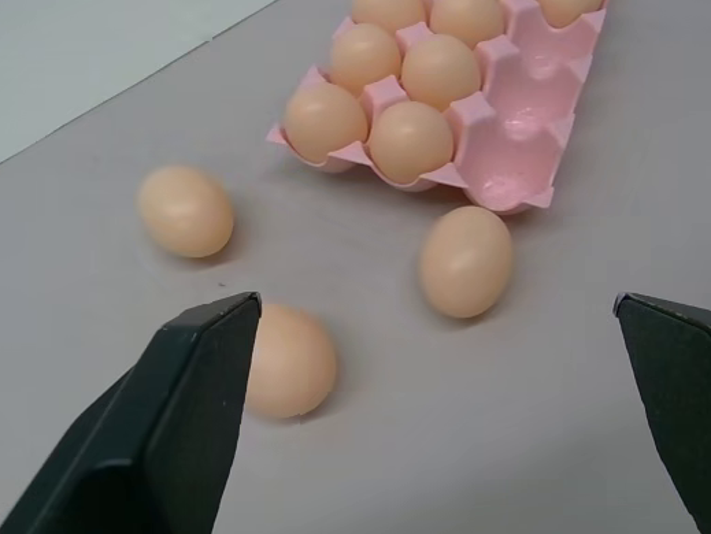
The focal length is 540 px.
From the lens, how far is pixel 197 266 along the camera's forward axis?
0.255 meters

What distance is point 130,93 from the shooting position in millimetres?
339

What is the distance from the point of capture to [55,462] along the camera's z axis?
6.2 cm

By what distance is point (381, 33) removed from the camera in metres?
0.273

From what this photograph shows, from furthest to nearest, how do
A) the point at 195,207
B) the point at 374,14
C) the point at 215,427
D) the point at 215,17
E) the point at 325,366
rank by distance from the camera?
the point at 215,17 → the point at 374,14 → the point at 195,207 → the point at 325,366 → the point at 215,427

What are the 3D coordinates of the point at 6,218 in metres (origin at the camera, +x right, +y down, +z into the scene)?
(-0.180, -0.025, 0.288)

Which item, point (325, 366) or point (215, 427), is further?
point (325, 366)

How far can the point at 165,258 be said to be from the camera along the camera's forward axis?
260mm

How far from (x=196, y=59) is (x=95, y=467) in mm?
341

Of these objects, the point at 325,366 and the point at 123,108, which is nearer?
the point at 325,366

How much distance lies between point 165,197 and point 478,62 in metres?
0.166

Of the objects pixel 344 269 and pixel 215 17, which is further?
pixel 215 17

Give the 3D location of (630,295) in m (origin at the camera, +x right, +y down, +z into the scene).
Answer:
(0.051, 0.005, 0.098)

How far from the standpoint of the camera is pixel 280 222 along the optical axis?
0.871 ft

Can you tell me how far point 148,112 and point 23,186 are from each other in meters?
0.079

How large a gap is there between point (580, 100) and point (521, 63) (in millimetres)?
50

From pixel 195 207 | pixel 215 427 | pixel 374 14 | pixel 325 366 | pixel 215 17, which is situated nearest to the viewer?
pixel 215 427

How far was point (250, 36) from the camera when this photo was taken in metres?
0.364

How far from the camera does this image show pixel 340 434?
0.200 m

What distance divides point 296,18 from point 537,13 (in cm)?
16.4

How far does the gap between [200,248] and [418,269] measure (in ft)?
0.315

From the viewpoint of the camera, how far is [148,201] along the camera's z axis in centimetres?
23.8

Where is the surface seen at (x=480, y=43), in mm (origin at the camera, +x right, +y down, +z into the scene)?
(64, -115, 276)
